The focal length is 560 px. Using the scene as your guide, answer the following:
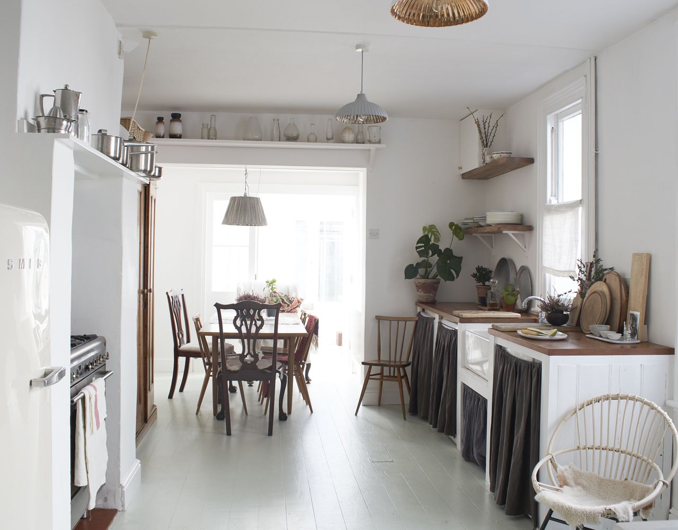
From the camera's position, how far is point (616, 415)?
8.47 ft

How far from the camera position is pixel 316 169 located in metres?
5.18

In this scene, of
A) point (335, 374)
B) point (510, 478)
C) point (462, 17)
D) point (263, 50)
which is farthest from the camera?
point (335, 374)

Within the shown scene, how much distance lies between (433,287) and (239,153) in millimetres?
2105

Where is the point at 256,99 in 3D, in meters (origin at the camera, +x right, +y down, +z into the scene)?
(-0.68, -1.37, 4.61)

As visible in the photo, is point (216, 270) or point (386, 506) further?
point (216, 270)

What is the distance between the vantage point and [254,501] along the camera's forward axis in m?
3.07

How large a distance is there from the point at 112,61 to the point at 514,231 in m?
3.01

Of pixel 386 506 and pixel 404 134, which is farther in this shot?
pixel 404 134

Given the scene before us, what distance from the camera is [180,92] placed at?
440 centimetres

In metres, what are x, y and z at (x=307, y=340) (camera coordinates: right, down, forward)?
(-0.28, 0.67, 4.96)

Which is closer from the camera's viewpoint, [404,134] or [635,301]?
[635,301]

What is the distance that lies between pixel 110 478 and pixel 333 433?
1784 mm

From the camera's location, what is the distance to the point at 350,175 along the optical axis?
7.20m

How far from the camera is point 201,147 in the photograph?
16.1 feet

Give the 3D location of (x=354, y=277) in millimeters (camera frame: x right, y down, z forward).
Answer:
(191, 154, 7051)

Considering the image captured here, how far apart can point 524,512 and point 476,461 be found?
2.31 feet

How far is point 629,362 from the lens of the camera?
2738 mm

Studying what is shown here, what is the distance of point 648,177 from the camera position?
301cm

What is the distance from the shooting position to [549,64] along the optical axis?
3674 millimetres

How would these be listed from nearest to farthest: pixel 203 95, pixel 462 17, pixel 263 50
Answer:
pixel 462 17, pixel 263 50, pixel 203 95

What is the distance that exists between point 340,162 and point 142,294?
2101 millimetres

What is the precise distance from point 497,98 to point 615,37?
1365mm
